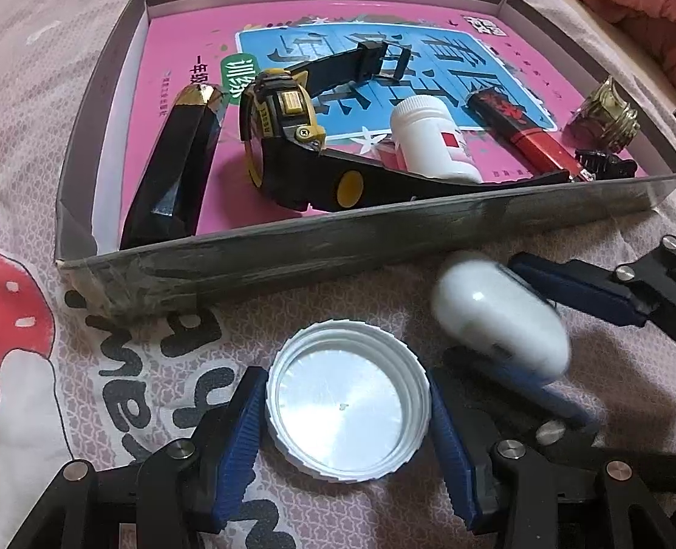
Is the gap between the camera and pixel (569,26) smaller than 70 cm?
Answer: yes
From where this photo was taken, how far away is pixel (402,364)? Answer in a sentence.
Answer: The z-distance from the camera to pixel (402,364) is 11.4 cm.
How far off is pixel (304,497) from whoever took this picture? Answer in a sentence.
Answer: The distance from the camera to pixel (304,497) is 9.5 cm.
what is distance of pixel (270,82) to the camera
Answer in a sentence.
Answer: The depth of pixel (270,82) is 9.9 cm.
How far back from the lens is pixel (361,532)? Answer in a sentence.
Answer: The depth of pixel (361,532) is 9.2 cm.
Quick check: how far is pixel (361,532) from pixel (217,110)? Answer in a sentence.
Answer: In the real scene, pixel (361,532) and pixel (217,110) are separated by 15.2 cm, point to point.
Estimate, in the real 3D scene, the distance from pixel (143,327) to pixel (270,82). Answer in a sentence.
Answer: The actual distance between pixel (143,327) and pixel (270,82) is close to 8.6 cm.
